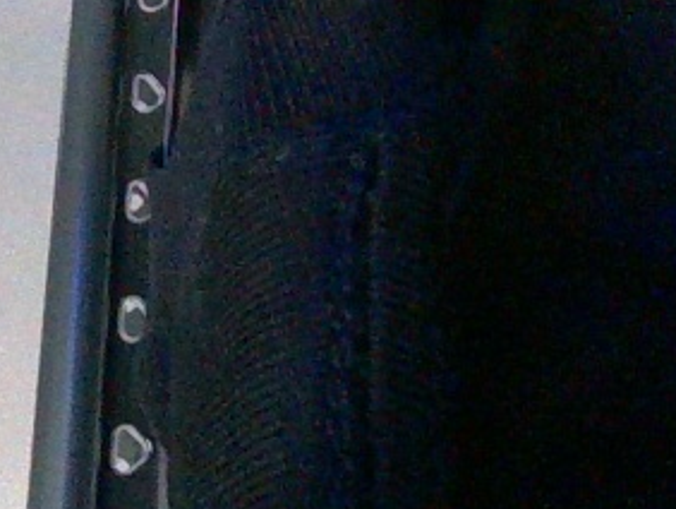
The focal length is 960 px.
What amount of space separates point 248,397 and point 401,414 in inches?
0.40

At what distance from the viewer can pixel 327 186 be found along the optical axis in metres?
0.066

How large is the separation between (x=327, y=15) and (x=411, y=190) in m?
0.015

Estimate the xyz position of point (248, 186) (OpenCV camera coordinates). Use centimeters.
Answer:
(-0.6, -0.5, 6.8)

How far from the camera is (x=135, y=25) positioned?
0.416m

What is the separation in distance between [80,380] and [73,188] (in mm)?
81

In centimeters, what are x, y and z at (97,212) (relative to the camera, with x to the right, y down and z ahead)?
(-9.8, -1.7, 38.2)

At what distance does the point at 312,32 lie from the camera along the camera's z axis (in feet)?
0.234

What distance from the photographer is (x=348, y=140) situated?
0.068 meters

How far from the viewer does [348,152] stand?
67mm

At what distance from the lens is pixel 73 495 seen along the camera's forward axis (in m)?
0.346

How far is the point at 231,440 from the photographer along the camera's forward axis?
0.217 ft

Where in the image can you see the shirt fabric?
(480, 272)

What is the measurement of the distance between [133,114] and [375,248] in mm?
355

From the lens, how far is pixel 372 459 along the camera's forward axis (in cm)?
6.4
